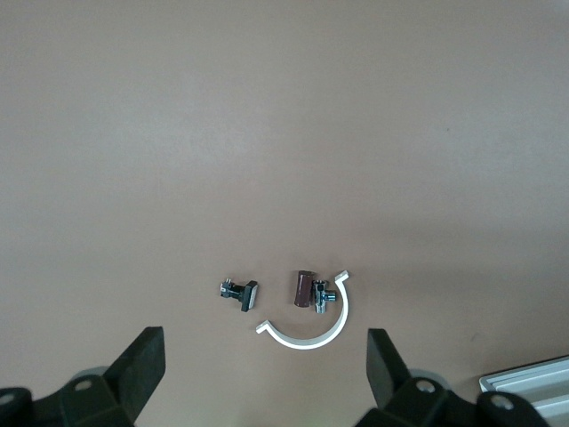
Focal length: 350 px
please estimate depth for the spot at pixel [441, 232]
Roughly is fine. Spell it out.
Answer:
sixty-two centimetres
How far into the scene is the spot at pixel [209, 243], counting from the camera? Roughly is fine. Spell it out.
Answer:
sixty-four centimetres
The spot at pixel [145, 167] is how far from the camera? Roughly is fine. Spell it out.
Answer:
sixty-two centimetres
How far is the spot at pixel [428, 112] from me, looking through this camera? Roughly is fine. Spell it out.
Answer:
fifty-nine centimetres
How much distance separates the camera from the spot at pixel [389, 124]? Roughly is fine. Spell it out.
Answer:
sixty centimetres
